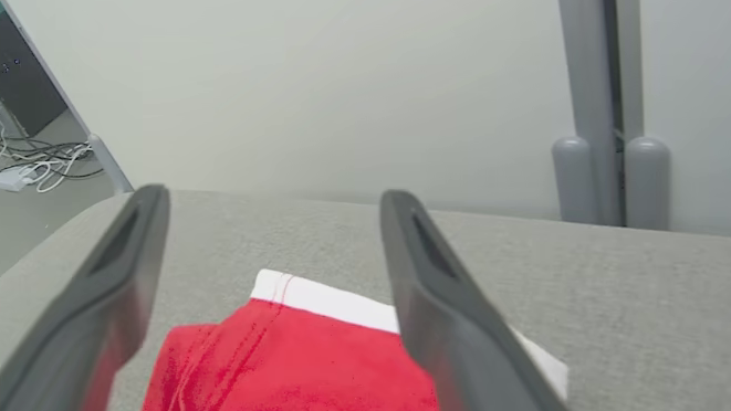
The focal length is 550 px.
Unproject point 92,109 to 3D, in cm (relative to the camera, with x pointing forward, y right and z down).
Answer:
(107.9, -57.8, -20.2)

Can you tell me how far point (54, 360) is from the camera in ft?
0.212

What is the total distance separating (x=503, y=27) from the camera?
59.7cm

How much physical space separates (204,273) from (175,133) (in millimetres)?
652

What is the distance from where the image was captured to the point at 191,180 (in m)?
1.095

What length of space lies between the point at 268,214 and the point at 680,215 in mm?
471

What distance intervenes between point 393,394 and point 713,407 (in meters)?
0.144

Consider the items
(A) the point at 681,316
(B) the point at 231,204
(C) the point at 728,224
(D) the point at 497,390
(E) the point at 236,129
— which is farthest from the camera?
(E) the point at 236,129

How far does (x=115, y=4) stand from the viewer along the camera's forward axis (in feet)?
2.734

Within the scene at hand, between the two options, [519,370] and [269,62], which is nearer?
[519,370]

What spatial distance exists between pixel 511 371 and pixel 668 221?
68.4 cm

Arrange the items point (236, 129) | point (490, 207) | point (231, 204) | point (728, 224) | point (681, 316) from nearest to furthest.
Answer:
point (681, 316) < point (231, 204) < point (728, 224) < point (490, 207) < point (236, 129)

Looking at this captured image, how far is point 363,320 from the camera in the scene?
9.63 inches

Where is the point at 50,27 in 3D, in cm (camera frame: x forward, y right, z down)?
(94.1, -59.6, -33.9)

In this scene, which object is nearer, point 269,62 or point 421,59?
point 421,59

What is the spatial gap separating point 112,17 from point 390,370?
0.860 meters

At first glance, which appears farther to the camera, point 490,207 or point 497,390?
point 490,207

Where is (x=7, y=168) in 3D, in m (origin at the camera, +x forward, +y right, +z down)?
(1.740, -1.253, -0.126)

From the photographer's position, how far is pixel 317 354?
0.231 metres

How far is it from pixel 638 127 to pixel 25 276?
2.161ft

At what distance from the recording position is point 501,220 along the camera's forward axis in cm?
41.6

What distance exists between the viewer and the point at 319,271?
39.3 cm

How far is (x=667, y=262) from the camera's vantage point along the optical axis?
33.6cm
